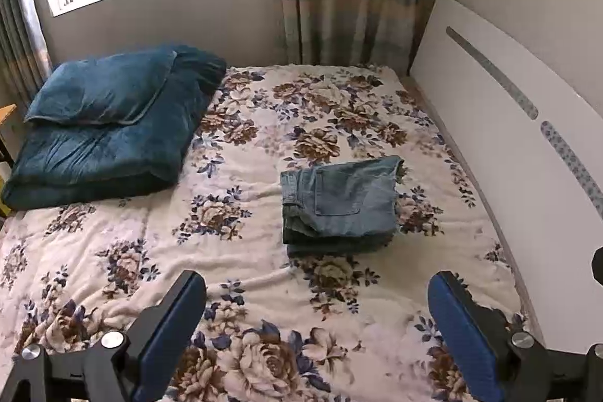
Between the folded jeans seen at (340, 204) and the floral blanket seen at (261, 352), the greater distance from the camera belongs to the folded jeans.
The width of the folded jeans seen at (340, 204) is 27.4 centimeters.
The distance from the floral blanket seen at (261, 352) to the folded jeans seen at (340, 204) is 41.3 centimeters.
